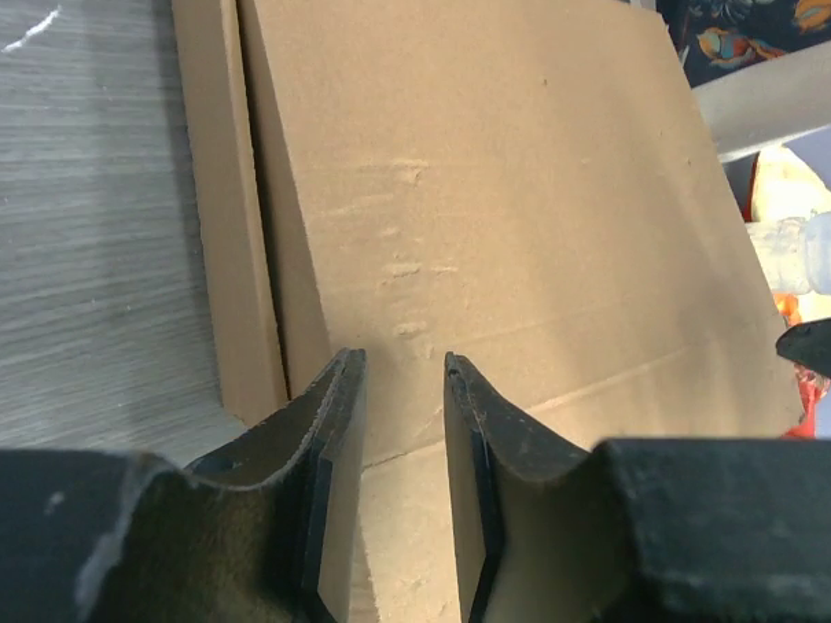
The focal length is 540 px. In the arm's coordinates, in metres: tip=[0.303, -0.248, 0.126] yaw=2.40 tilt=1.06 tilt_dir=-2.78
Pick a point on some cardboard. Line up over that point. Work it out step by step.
Cardboard: at (495, 190)
Going straight down, the gripper lands at: (383, 360)
Error right in the picture ≈ 0.056 m
Error up in the picture ≈ 0.058 m
Picture right, in the arm's axes = (cos(yaw), sin(yaw)) = (cos(2.40), sin(2.40)) = (-0.737, 0.675)
Picture up, in the arm's axes = (-sin(yaw), cos(yaw)) = (-0.675, -0.737)
Move = error right × picture right + error up × picture up = 0.056 × (-0.737, 0.675) + 0.058 × (-0.675, -0.737) = (-0.080, -0.005) m
Goal = tip + move = (0.303, -0.248) + (-0.080, -0.005) = (0.223, -0.253) m
Distance to move = √((-0.080)² + (-0.005)²) = 0.080 m
Lined up before moving (within 0.02 m)? 0.080 ≥ 0.02, so no
